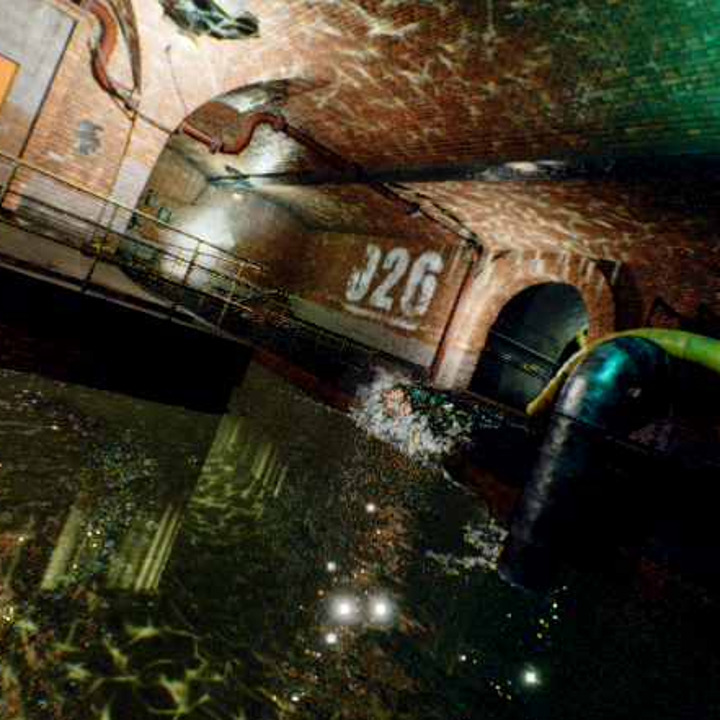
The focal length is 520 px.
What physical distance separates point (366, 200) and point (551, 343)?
7898mm

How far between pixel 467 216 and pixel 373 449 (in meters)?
6.39

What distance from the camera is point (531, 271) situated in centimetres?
1345

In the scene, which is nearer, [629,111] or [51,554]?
[629,111]

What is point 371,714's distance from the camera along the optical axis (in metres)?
9.26

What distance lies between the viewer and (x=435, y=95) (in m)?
7.84

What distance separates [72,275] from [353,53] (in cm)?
538

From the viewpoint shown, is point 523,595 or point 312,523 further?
point 312,523

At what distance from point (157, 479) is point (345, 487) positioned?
18.8ft

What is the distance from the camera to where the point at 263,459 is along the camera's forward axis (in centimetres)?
1612

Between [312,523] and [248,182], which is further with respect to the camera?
[248,182]

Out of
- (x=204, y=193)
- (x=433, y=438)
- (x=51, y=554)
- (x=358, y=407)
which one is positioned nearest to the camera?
(x=51, y=554)

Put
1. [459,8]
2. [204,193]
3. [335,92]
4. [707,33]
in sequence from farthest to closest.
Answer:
[204,193], [335,92], [459,8], [707,33]

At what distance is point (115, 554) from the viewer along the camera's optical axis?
8.27 meters

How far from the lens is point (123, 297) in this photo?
26.3 ft

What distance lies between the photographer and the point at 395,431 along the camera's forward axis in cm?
1265

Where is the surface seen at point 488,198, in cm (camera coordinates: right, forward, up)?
(288, 1154, 366)

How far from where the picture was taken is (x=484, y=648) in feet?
20.8

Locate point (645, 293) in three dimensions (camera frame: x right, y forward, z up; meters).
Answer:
(6.03, 11.20, 1.47)

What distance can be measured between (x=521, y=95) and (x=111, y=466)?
26.1 ft

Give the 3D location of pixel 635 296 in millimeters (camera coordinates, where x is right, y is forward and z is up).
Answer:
(5892, 11330, 1415)

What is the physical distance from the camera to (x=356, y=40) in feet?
23.2

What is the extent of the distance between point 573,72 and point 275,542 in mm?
11811
